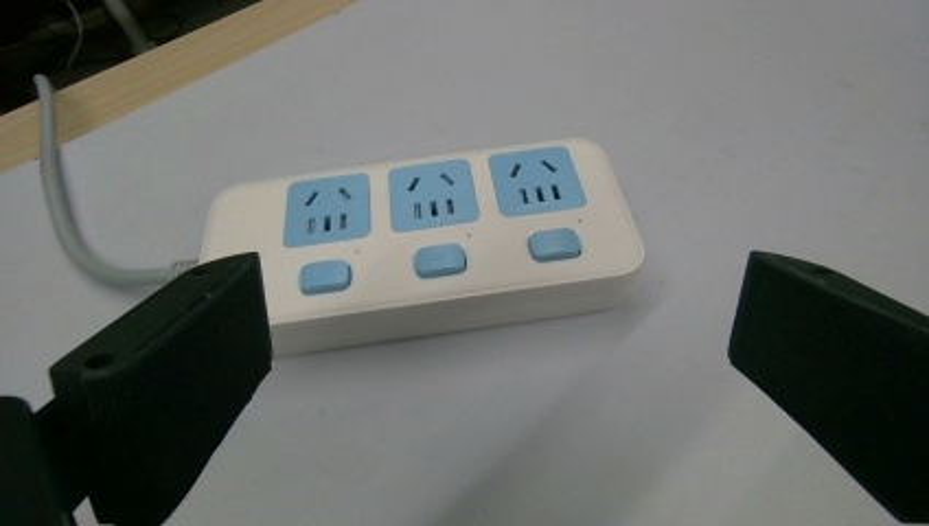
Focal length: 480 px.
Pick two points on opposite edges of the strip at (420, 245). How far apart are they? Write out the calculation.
Real span ≈ 7.3 cm
Edge pixels: (409, 161), (433, 331)
Span in the image = √((433 − 409)² + (331 − 161)²) = 172 px
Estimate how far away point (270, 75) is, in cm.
29.3
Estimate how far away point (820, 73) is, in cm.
26.2
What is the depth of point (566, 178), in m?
0.19
